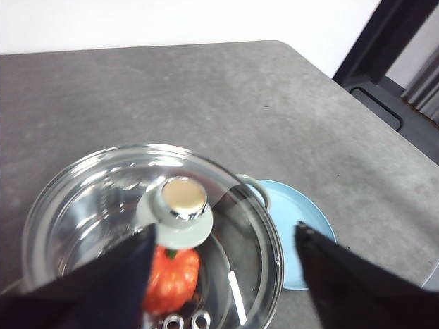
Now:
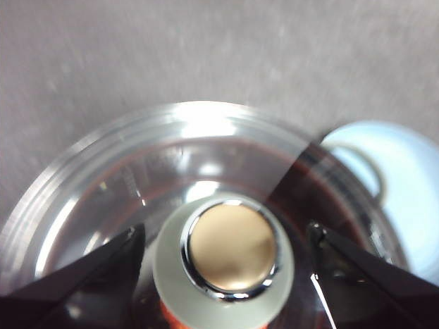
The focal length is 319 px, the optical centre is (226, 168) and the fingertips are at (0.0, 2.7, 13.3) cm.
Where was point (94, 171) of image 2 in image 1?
[88, 176]
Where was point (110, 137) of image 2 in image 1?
[102, 155]
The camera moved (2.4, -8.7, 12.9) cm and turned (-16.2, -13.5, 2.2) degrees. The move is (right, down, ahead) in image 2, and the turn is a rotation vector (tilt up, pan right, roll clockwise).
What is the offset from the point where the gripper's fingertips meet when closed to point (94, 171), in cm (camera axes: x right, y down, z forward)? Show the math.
Match in image 1: (88, 176)
Lens distortion: small
With the camera's turn undone = (88, 176) rotated by (16.2, 13.5, -2.2) degrees = (167, 90)
Parallax in y = 90 − 171 = -81 px
Pixels from centre = 90 − 168 = -78 px
Depth = (focal length × move down − pixels from centre × move ahead) / parallax = (319 × (-8.7) − (-78) × 12.9) / (-81) = (-2775.3 − (-1006.2)) / (-81) = -1769.1 / (-81) = 21.8 cm
Right of the camera = (x − centre x) × depth / focal length = (94 − 226) × 21.8 / 319 = -9.0 cm
Down from the camera = (y − centre y) × depth / focal length = (171 − 168) × 21.8 / 319 = 0.2 cm
Offset = (right, down, depth) − fingertips = (-9.0, 0.2, 21.8) − (0.0, 2.7, 13.3) = (-9.0, -2.5, 8.5) cm
Between the fingers? no
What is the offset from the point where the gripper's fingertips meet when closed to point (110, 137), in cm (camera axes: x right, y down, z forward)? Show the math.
Match in image 1: (102, 155)
Lens distortion: small
With the camera's turn undone = (102, 155) rotated by (16.2, 13.5, -2.2) degrees = (177, 68)
Parallax in y = 68 − 137 = -69 px
Pixels from centre = 68 − 168 = -100 px
Depth = (focal length × move down − pixels from centre × move ahead) / parallax = (319 × (-8.7) − (-100) × 12.9) / (-69) = (-2775.3 − (-1290)) / (-69) = -1485.3 / (-69) = 21.5 cm
Right of the camera = (x − centre x) × depth / focal length = (110 − 226) × 21.5 / 319 = -7.8 cm
Down from the camera = (y − centre y) × depth / focal length = (137 − 168) × 21.5 / 319 = -2.1 cm
Offset = (right, down, depth) − fingertips = (-7.8, -2.1, 21.5) − (0.0, 2.7, 13.3) = (-7.8, -4.8, 8.2) cm
Between the fingers? no
